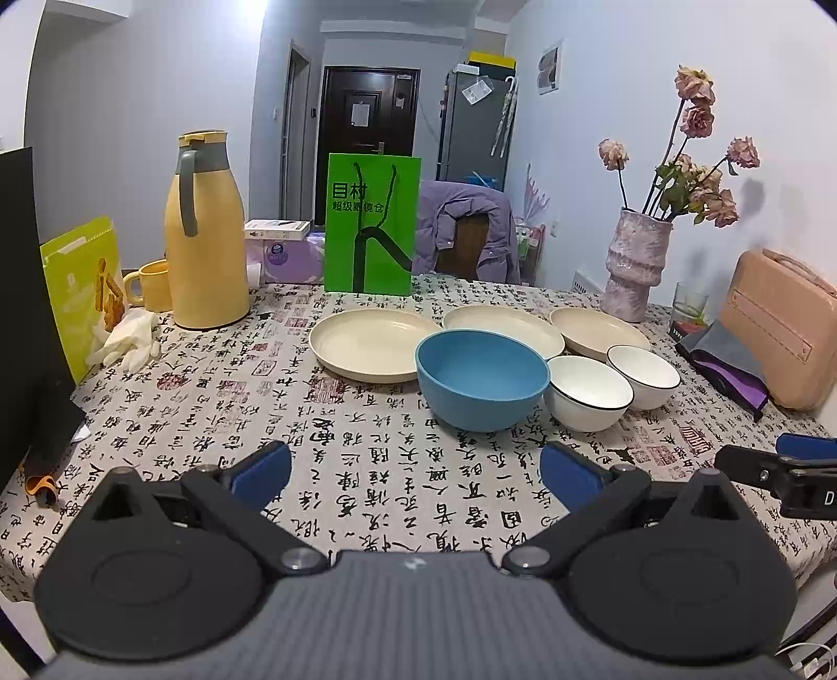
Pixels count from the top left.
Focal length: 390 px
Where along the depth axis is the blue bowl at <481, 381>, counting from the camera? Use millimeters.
Around 485 mm
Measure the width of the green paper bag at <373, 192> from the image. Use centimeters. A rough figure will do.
Around 17 cm
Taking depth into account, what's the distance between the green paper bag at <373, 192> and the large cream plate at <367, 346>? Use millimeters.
Around 306 mm
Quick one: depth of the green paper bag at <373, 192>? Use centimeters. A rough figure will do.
Around 68 cm
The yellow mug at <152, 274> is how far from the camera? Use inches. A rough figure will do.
Around 23 in
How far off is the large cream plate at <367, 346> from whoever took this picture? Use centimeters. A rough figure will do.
Around 58 cm
